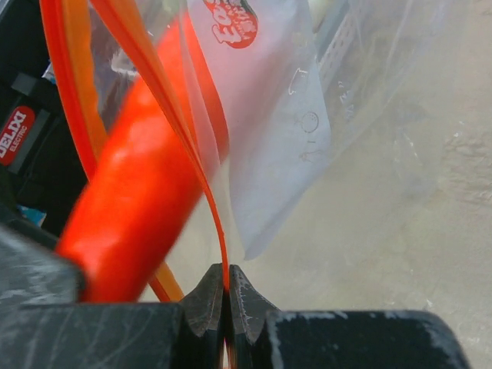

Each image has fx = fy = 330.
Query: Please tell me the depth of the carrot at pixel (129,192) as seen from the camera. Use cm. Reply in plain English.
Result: The carrot at pixel (129,192) sits about 12 cm away.
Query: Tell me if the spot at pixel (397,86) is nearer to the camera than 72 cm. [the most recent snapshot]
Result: Yes.
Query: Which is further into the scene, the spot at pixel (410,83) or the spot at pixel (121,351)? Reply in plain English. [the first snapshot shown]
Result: Looks like the spot at pixel (410,83).
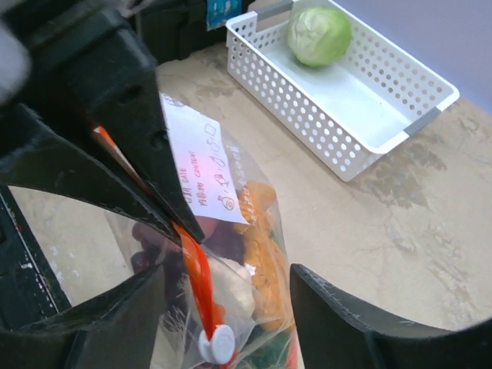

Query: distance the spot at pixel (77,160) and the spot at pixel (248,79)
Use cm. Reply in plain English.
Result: Around 44 cm, point to point.
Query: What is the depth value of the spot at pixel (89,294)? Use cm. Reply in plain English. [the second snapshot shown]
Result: 34 cm.
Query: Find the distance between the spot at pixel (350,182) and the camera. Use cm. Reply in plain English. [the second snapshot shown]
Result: 47 cm, roughly.
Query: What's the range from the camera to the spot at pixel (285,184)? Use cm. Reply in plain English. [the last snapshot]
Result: Close to 45 cm.
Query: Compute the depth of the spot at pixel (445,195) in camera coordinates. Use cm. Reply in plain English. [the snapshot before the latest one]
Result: About 30 cm from the camera.
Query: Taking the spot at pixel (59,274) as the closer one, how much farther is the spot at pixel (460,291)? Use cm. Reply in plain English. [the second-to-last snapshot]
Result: The spot at pixel (460,291) sits 18 cm further back.
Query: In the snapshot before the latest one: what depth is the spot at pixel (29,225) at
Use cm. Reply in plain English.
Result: Maybe 15 cm.
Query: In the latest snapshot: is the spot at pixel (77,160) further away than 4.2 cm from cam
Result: Yes.
